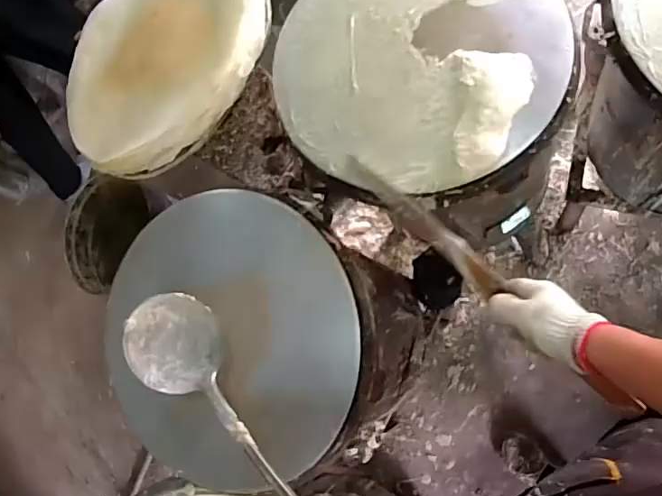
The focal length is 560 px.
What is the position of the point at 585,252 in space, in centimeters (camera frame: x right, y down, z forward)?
(65.4, 1.7, 133.1)

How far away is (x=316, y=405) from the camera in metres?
0.65

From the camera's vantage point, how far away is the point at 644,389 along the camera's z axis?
409 mm

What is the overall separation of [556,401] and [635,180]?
2.132 ft

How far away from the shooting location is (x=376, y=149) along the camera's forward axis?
0.66 metres

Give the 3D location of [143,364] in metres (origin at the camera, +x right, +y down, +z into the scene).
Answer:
(-0.184, 0.110, 0.503)

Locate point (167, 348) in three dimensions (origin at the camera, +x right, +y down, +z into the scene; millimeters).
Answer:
(-163, 97, 520)

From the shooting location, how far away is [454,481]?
1360 mm

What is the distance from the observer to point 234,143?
3.279 ft

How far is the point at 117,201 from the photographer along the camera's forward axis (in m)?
1.37

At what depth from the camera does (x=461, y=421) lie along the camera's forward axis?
4.487ft

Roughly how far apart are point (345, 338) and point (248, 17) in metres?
0.47

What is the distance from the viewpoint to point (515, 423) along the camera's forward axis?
132.9cm

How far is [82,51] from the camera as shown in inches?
34.14

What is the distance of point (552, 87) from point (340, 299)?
363 mm
